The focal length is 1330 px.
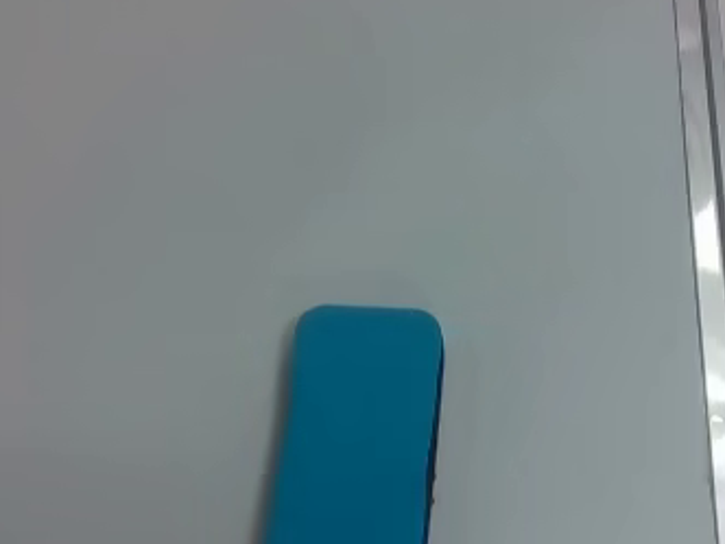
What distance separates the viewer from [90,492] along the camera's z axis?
0.446 meters

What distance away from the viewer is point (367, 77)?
21.30 inches

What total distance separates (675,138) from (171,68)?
0.205m

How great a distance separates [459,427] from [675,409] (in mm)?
74

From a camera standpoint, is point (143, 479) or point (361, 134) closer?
point (143, 479)

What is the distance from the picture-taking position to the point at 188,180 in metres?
0.518

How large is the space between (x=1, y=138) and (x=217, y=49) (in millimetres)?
93

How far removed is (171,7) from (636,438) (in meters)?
0.271

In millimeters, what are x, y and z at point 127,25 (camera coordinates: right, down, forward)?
(-97, -103, 566)

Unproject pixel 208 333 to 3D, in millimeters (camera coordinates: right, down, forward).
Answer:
(-55, 22, 478)

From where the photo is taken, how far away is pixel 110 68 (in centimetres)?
55.3

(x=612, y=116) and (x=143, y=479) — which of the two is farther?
(x=612, y=116)

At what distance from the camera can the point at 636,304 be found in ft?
1.549

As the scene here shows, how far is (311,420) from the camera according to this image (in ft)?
1.442

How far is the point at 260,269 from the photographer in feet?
1.614

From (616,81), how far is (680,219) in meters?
0.070

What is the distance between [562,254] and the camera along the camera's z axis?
48.6cm

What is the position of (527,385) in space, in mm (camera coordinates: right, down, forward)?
(57, 39, 457)

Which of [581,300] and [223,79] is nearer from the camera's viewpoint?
[581,300]

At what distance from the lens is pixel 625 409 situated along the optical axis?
0.450m

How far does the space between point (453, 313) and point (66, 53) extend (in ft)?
0.666
